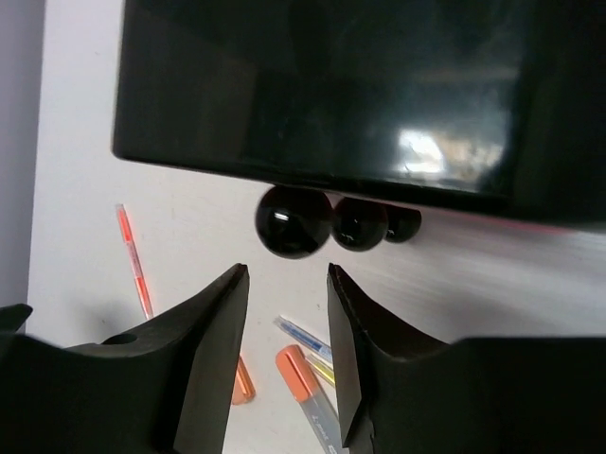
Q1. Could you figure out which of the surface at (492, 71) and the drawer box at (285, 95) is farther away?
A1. The drawer box at (285, 95)

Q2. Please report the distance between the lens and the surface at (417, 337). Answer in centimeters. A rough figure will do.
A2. 8 centimeters

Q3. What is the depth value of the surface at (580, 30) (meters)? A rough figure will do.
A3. 0.07 meters

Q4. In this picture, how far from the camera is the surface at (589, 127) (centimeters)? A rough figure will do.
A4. 7 centimeters

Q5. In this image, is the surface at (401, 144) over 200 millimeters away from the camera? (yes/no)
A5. No

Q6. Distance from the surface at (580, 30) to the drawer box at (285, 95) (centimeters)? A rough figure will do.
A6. 7 centimeters

